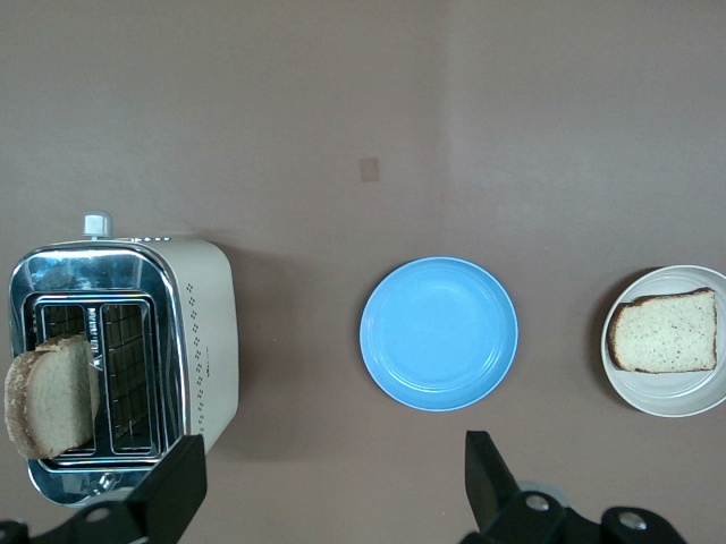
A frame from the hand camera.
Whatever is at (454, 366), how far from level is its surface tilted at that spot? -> 4°
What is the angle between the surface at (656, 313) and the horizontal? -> 2°
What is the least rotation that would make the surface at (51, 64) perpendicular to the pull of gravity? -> 0°
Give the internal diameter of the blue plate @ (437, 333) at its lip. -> 184 mm
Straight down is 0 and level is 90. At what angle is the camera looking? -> 5°
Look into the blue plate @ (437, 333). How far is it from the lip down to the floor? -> 13 mm
